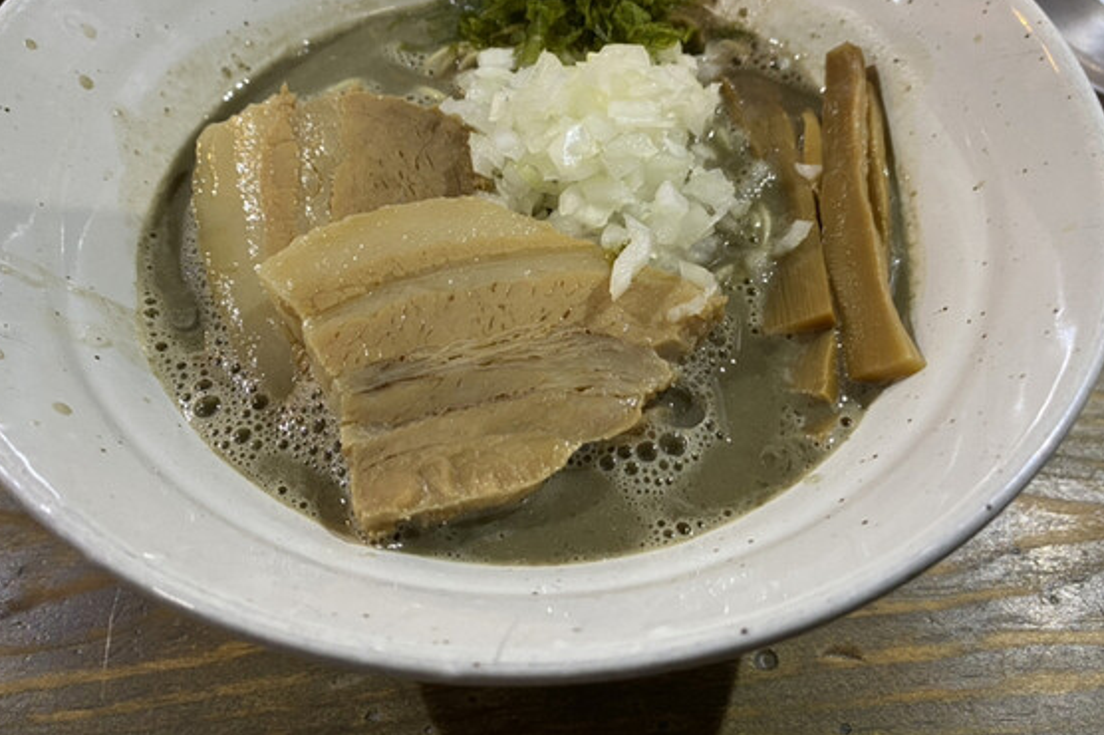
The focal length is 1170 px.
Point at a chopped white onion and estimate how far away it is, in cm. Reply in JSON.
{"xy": [602, 151], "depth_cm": 24.5}
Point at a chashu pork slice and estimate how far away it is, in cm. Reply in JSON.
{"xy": [475, 352], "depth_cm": 21.8}
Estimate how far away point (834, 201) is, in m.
0.25
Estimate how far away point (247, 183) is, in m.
0.24
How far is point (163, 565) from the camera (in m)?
0.17
